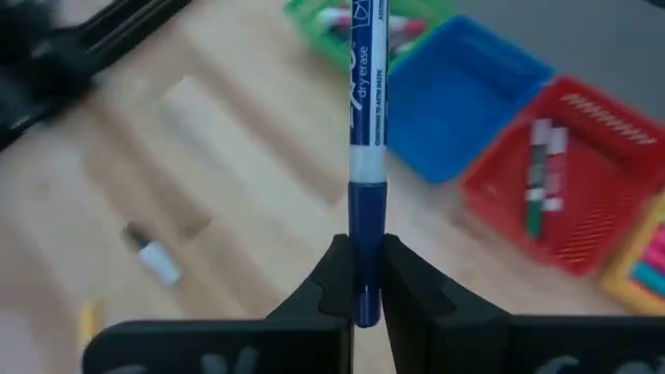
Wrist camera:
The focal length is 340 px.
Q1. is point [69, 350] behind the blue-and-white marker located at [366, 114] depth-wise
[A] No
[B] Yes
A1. [B] Yes

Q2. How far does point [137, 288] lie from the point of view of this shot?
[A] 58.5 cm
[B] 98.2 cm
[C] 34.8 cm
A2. [C] 34.8 cm

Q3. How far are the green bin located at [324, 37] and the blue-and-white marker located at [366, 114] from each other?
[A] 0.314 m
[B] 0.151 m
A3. [A] 0.314 m

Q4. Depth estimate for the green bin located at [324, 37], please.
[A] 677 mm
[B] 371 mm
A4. [B] 371 mm

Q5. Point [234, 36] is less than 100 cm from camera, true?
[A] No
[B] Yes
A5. [B] Yes

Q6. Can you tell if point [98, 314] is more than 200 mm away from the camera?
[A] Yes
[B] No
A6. [A] Yes

